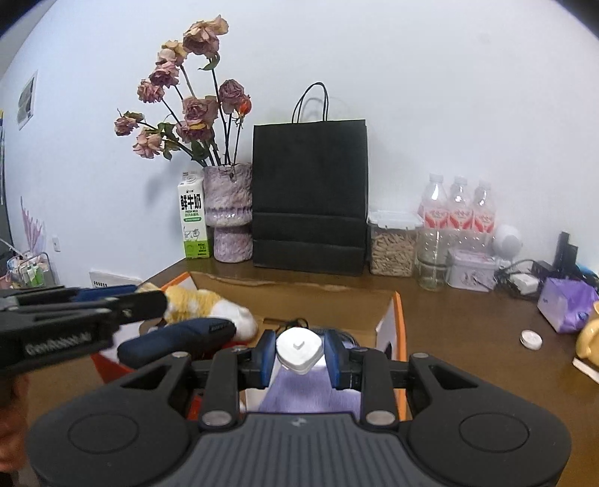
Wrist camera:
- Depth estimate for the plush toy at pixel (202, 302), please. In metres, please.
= 0.37
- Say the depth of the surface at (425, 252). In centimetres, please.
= 54
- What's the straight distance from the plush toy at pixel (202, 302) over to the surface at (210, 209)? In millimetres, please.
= 348
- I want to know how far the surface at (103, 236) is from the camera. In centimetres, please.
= 98
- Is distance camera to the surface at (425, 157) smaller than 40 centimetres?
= no
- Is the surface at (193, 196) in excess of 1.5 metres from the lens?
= no
